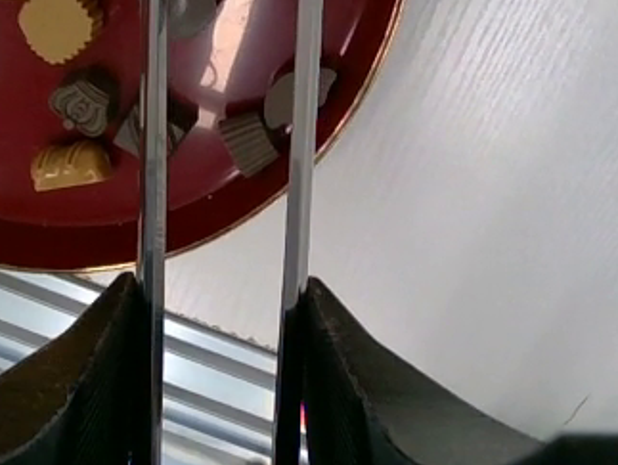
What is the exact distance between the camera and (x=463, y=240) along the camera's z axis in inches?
12.96

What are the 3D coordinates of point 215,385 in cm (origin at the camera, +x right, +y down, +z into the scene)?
(-4.8, 7.7, 38.2)

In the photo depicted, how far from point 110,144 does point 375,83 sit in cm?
11.2

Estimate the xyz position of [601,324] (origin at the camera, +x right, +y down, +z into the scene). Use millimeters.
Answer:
(129, 40, 347)

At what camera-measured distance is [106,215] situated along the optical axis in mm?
328

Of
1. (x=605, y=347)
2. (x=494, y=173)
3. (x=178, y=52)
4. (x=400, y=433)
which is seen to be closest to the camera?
(x=400, y=433)

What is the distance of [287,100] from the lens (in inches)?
11.19

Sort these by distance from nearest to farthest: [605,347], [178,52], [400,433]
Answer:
[400,433] < [178,52] < [605,347]

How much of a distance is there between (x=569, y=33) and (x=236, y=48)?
0.124 m

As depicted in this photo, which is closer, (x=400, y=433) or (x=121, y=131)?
(x=400, y=433)

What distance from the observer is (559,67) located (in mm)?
288

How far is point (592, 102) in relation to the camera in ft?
0.967

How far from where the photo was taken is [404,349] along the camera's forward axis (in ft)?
1.185

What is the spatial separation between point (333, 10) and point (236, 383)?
194 millimetres

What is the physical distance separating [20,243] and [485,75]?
210mm

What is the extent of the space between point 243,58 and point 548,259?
15.5 cm

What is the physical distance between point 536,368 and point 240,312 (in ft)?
0.460

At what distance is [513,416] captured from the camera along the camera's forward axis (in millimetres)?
378

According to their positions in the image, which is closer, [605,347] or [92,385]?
[92,385]

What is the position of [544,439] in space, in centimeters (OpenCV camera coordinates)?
(1.1, 0.9, 3.6)

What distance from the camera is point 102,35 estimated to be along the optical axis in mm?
287

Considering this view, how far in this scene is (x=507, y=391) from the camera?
0.371m

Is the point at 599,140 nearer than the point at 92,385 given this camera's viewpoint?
No
